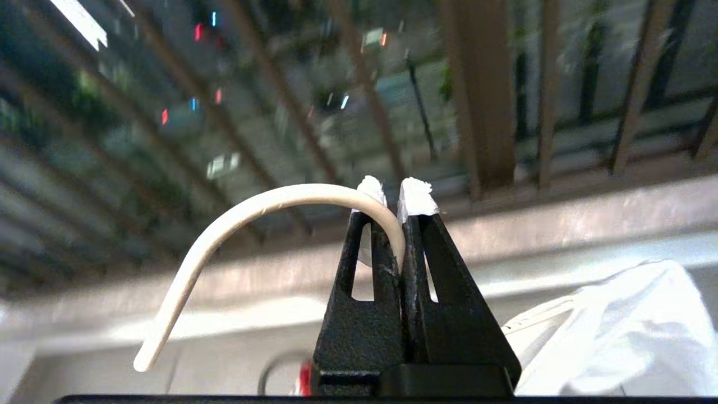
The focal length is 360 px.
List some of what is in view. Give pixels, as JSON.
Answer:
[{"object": "hanger", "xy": [252, 213]}]

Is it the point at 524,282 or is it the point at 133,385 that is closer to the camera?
the point at 524,282

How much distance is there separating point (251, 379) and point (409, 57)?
0.95 metres

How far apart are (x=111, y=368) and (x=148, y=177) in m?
0.89

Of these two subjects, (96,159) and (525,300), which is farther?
(525,300)

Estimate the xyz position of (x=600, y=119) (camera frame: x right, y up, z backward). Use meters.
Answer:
(0.442, 0.156, -0.661)

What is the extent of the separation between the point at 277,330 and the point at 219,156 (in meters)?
0.62

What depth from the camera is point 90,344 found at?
4.074 feet

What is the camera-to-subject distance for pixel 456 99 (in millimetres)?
553

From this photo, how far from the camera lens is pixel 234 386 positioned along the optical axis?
1.04 meters

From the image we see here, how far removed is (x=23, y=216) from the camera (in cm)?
83.1

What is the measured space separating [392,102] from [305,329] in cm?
73.8

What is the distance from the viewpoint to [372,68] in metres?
0.54

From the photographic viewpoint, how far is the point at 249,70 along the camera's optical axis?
0.55 meters

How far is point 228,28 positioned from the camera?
49.7cm

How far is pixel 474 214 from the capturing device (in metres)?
0.75

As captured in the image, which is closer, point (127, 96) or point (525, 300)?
point (127, 96)

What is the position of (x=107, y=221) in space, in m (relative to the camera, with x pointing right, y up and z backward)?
(-0.588, -0.041, -0.840)
